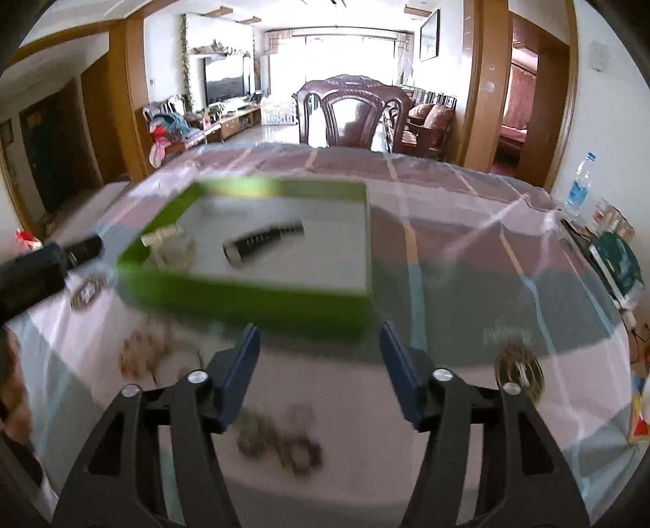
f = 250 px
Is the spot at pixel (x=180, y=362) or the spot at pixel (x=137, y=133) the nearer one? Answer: the spot at pixel (x=180, y=362)
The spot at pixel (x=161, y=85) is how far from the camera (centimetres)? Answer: 221.5 cm
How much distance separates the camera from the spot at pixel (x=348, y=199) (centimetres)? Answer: 35.5 cm
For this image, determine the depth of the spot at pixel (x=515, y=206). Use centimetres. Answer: 45.2 cm
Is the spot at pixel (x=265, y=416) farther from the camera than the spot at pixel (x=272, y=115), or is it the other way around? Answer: the spot at pixel (x=272, y=115)
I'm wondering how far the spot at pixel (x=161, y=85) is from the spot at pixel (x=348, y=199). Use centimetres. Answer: 372.2 cm
